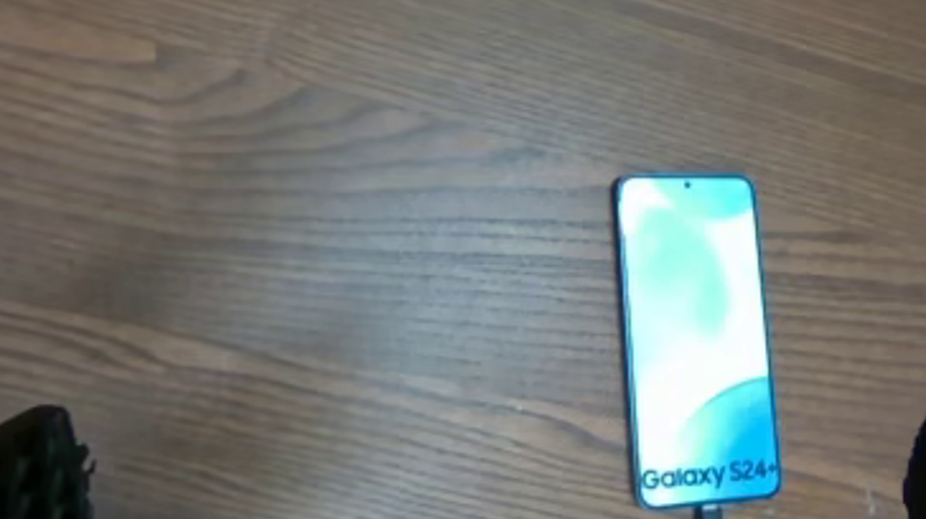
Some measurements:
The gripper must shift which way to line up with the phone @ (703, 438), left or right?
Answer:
right
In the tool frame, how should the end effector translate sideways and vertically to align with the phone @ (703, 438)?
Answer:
10.6 cm right, 21.9 cm down
